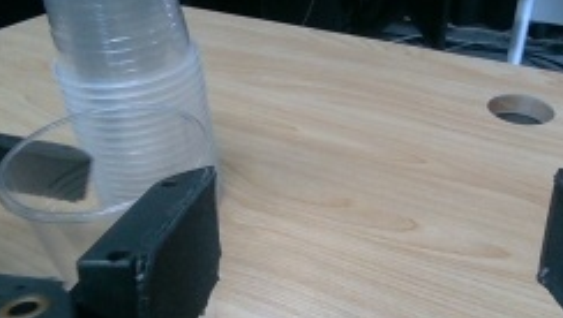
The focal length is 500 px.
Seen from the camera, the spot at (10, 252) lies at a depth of 0.282m.
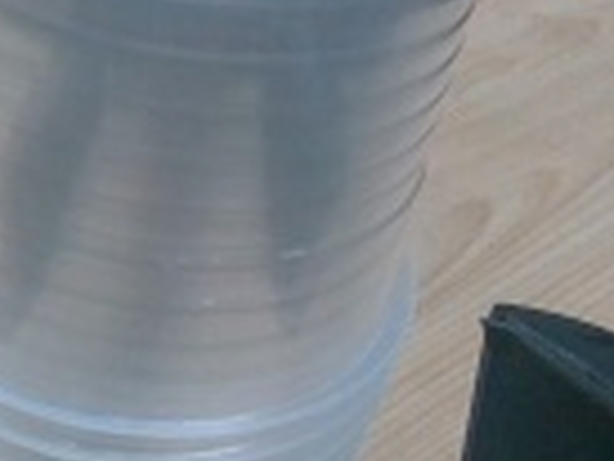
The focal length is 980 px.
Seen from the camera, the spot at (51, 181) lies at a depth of 0.090m.
